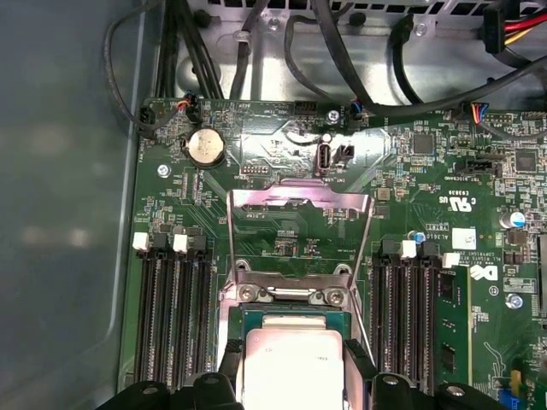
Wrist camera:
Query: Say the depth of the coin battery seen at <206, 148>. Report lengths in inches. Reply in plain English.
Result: The distance from the camera to the coin battery seen at <206, 148> is 7.3 inches.
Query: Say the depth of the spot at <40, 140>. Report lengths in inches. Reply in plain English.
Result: The distance from the camera to the spot at <40, 140> is 4.6 inches.
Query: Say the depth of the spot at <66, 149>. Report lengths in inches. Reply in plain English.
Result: The distance from the camera to the spot at <66, 149> is 5.2 inches.
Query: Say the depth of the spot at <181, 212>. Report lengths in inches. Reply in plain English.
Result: The distance from the camera to the spot at <181, 212> is 7.4 inches.
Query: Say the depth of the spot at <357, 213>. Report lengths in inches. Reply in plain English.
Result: The distance from the camera to the spot at <357, 213> is 7.3 inches.
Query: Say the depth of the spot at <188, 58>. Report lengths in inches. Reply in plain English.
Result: The distance from the camera to the spot at <188, 58> is 8.5 inches.
